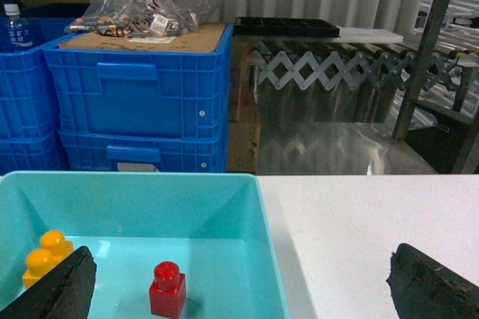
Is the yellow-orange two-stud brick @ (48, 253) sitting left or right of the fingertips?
left

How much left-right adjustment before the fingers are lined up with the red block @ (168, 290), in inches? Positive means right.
-1.9

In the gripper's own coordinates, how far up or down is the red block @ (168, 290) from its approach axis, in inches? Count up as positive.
-8.4

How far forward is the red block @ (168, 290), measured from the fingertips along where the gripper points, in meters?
0.168

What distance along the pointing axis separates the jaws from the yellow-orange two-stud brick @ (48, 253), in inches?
7.9

